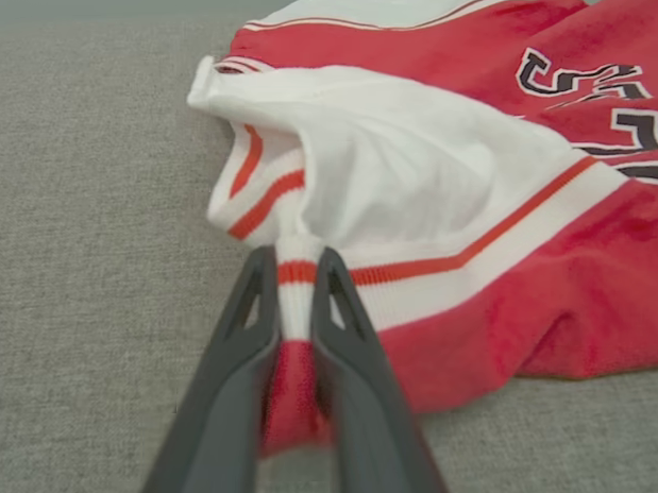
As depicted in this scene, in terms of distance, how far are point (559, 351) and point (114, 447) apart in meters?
0.127

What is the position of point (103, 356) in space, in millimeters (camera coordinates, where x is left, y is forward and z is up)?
(67, 149, -33)

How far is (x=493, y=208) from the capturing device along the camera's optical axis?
0.568 ft

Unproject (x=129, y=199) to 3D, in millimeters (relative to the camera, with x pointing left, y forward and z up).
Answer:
(77, 194, 18)

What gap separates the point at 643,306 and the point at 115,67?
26.0cm

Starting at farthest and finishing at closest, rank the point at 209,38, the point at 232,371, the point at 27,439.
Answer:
the point at 209,38 > the point at 27,439 > the point at 232,371

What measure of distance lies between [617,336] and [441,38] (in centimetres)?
18.3

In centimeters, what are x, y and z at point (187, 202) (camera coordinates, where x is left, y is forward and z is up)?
(5.4, 19.3, 1.7)

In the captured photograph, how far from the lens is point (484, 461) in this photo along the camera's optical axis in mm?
138

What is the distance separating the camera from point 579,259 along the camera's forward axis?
164 millimetres

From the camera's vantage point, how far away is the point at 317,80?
193mm

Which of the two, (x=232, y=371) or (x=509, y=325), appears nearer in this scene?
(x=232, y=371)

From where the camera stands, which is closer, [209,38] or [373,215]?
[373,215]

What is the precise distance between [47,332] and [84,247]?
3.5 centimetres

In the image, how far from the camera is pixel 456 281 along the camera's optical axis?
151 mm

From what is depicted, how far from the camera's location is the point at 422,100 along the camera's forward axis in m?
0.188

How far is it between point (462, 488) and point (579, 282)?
0.071 meters

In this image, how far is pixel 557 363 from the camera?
6.12 inches

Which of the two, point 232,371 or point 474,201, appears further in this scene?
point 474,201

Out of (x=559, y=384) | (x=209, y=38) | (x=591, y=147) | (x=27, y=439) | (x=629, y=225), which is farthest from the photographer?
(x=209, y=38)

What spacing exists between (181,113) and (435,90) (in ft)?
0.378

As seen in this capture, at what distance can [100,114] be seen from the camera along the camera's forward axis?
233 millimetres

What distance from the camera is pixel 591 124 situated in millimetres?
225
